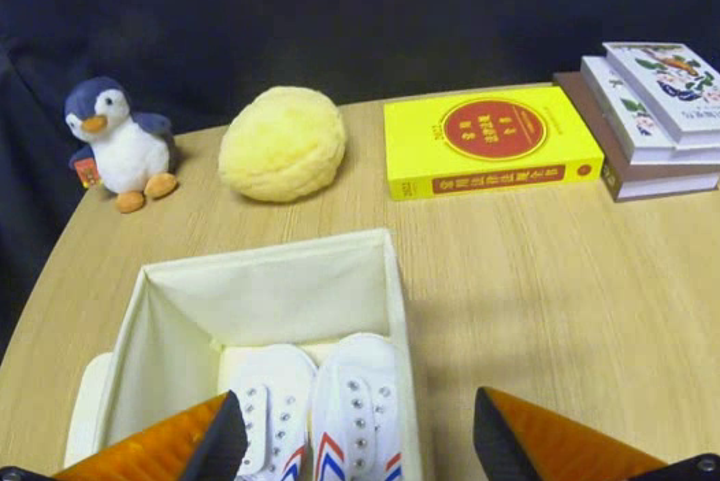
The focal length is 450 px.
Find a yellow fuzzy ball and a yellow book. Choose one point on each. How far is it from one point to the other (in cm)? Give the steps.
Yellow fuzzy ball: at (282, 144), depth ~ 50.9 cm
Yellow book: at (490, 140), depth ~ 53.0 cm
Difference in the image plane ~ 25.1 cm
Depth difference = 53.0 - 50.9 = 2.1 cm
Total distance = sqrt(difference in the image plane**2 + depth difference**2) = sqrt(25.1**2 + 2.1**2) = 25.2 cm
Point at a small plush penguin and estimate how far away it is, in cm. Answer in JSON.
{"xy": [121, 144], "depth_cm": 58.2}
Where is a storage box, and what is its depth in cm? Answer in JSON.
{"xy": [264, 291], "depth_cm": 31.9}
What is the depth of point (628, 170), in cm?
45.0
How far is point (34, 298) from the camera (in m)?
0.545
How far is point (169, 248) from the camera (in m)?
0.563
